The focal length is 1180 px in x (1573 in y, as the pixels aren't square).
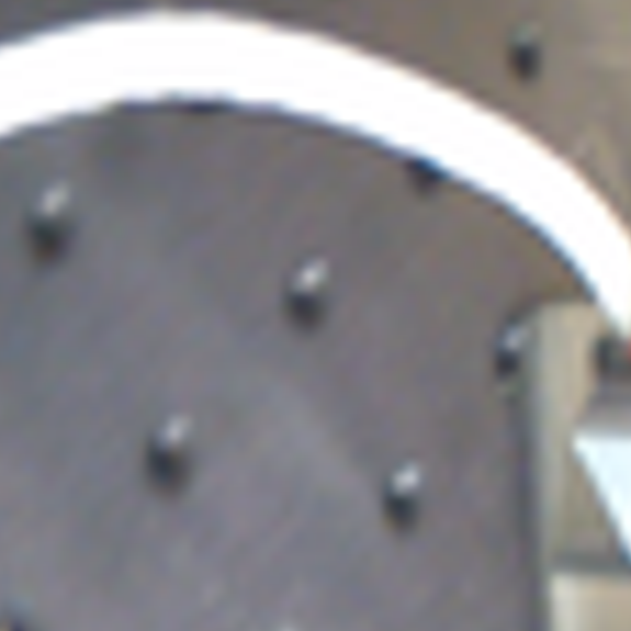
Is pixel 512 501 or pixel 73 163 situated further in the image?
pixel 512 501

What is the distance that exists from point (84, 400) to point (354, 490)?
38mm

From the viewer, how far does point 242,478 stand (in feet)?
0.469

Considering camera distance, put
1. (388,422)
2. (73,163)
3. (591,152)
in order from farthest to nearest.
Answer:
(591,152)
(388,422)
(73,163)

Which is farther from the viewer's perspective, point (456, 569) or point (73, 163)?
point (456, 569)

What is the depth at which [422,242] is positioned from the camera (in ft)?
0.528

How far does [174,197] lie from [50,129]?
0.017 metres

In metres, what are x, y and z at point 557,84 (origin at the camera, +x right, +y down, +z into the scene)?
(0.037, -0.027, 0.178)

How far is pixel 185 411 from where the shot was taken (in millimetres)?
139

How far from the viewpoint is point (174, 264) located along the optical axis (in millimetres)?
140

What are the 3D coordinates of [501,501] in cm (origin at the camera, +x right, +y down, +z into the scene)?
(2.6, 2.0, 16.6)

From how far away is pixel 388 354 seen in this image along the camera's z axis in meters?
0.156

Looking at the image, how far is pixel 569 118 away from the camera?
0.585 feet

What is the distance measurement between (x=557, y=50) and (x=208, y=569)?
8.3 centimetres

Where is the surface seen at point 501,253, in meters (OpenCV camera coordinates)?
(0.027, -0.007, 0.169)

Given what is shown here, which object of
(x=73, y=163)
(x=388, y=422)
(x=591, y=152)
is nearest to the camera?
(x=73, y=163)

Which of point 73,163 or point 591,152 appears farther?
point 591,152

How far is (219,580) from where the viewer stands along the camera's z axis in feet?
0.460

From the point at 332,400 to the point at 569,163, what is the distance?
5.2 cm

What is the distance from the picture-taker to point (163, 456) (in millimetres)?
140

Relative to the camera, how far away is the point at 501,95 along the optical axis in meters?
0.171

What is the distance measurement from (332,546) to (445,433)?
0.071 ft

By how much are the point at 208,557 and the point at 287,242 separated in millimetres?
31
